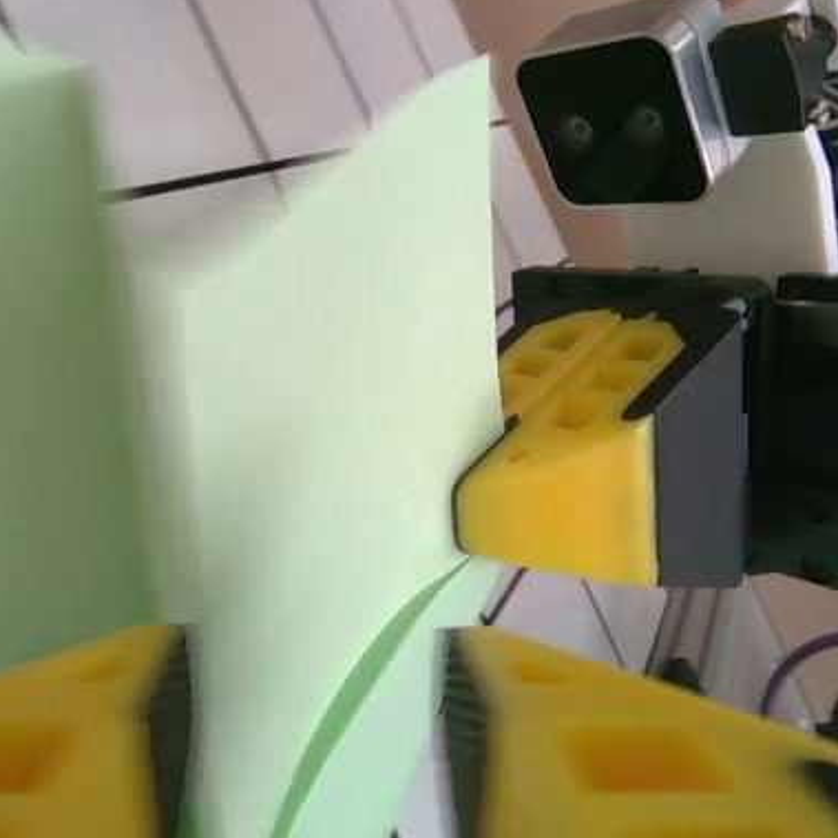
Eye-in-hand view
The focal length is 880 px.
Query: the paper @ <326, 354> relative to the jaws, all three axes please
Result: 0.001m to the right, 0.019m up, 0.037m forward
